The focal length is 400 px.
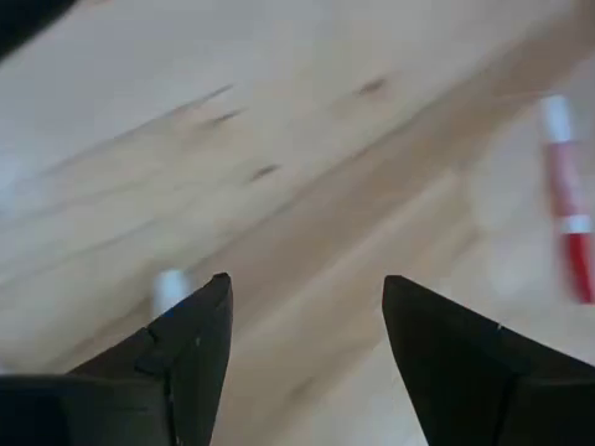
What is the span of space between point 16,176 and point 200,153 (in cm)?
6.1

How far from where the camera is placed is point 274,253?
0.164 meters

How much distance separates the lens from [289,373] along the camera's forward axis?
0.162 m

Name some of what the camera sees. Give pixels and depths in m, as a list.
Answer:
- red marker [568, 212]: 0.267 m

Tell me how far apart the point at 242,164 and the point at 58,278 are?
0.077 metres

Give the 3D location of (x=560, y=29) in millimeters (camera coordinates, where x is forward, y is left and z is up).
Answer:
(291, -185, 136)

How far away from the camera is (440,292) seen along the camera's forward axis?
8.25 inches

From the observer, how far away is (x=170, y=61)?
5.87 inches

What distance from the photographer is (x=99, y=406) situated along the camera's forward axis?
3.9cm

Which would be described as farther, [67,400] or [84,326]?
[84,326]

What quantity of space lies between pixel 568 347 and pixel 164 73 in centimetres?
28.4

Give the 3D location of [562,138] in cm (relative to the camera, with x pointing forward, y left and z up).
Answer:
(27.0, -17.2, 5.5)

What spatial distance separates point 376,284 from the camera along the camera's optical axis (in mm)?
189

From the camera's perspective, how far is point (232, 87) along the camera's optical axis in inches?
6.35

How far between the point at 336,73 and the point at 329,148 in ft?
0.119

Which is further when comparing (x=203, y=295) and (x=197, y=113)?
(x=197, y=113)

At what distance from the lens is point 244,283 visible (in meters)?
0.156

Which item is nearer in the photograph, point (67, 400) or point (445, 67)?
point (67, 400)
